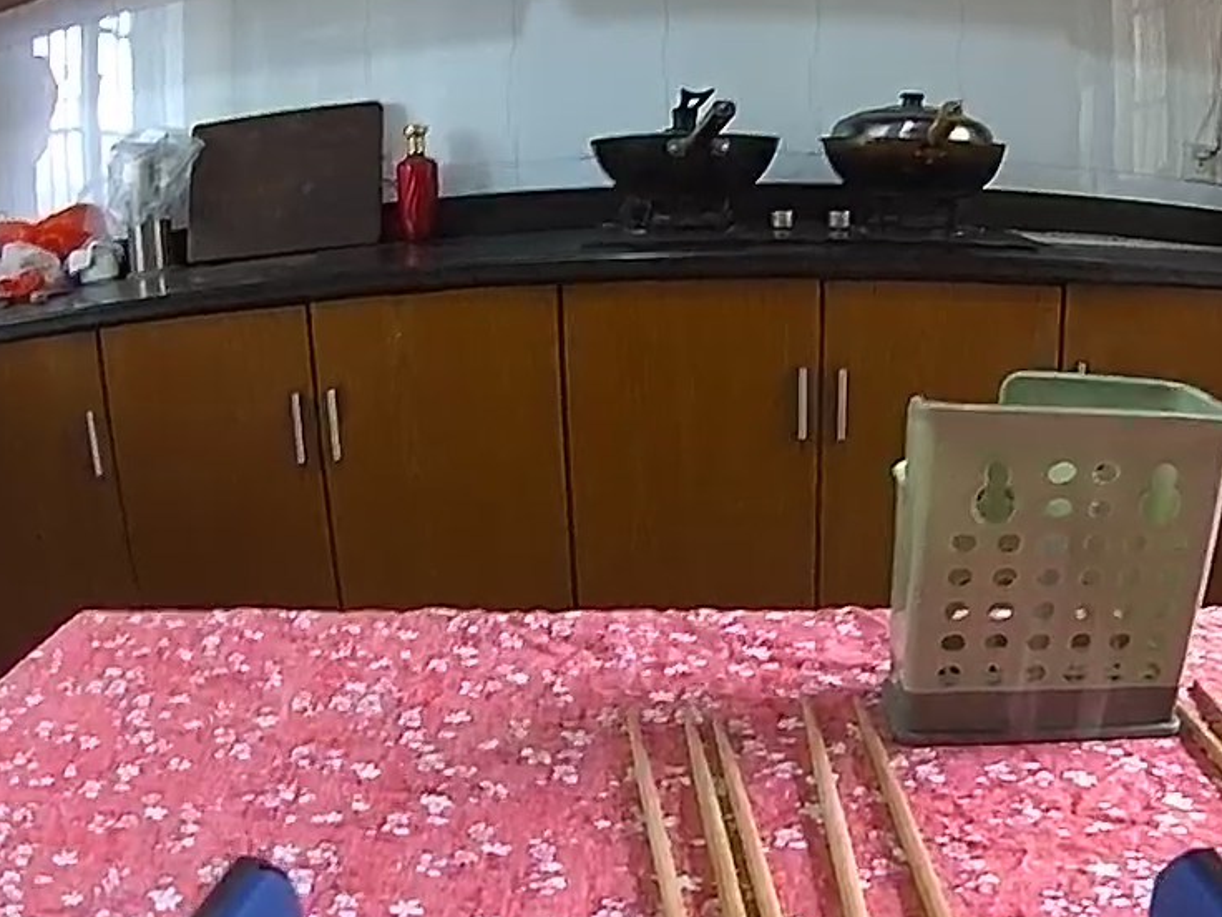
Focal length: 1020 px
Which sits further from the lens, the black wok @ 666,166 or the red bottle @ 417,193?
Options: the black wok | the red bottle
the red bottle
